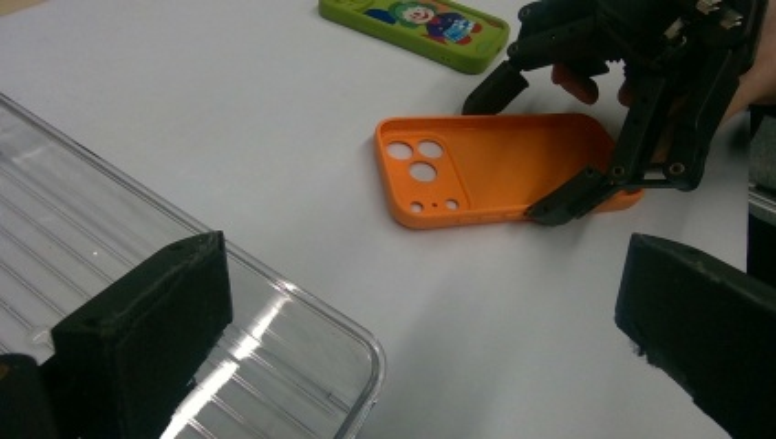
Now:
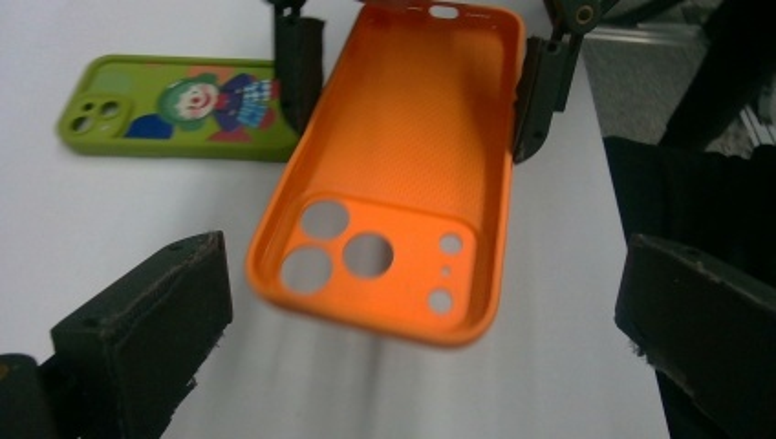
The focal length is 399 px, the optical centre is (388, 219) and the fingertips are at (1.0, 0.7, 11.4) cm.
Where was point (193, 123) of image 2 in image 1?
[410, 24]
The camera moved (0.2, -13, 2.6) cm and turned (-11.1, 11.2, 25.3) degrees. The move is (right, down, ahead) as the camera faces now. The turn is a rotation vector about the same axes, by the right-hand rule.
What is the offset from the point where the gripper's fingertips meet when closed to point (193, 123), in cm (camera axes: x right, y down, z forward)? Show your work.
Same point in image 1: (410, 24)
Lens distortion: small
With the camera's turn undone = (410, 24) rotated by (11.1, -11.2, -25.3) degrees = (213, -60)
Parallax in y = -60 − 123 = -183 px
Pixels from centre = -60 − 219 = -279 px
Depth = (focal length × move down − pixels from centre × move ahead) ÷ parallax = (399 × (-13) − (-279) × 2.6) ÷ (-183) = (-5187 − (-725.4)) ÷ (-183) = -4461.6 ÷ (-183) = 24.4 cm
Right of the camera = (x − centre x) × depth ÷ focal length = (193 − 388) × 24.4 ÷ 399 = -11.9 cm
Down from the camera = (y − centre y) × depth ÷ focal length = (123 − 219) × 24.4 ÷ 399 = -5.9 cm
From the fingertips = (right, down, depth) − fingertips = (-11.9, -5.9, 24.4) − (1.0, 0.7, 11.4) = (-12.9, -6.6, 13.0) cm
If I closed now, would that point be between the fingertips? no
